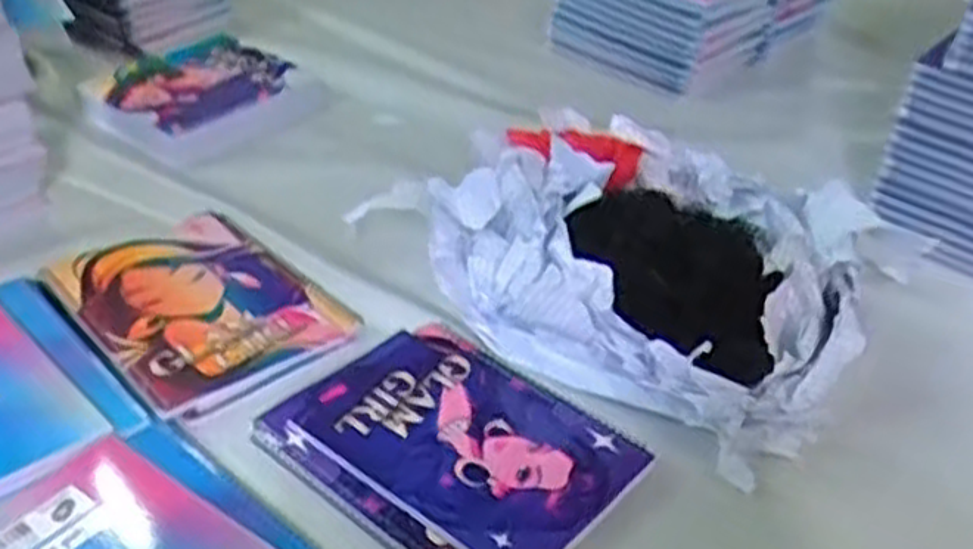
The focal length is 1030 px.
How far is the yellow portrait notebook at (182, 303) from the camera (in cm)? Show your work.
Edges: (41, 272), (361, 323)
Physical size ≈ 24.4 cm
Apparent size = √((361 - 41)² + (323 - 272)²) = 324 px
Distance from the camera = focal length × physical size / apparent size = 1030 × 24.4 / 324 = 77.6 cm
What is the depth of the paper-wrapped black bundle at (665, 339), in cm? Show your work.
Edges: (357, 205), (799, 450)
Physical size ≈ 39.6 cm
Apparent size = √((799 - 357)² + (450 - 205)²) = 505 px
Distance from the camera = focal length × physical size / apparent size = 1030 × 39.6 / 505 = 80.8 cm
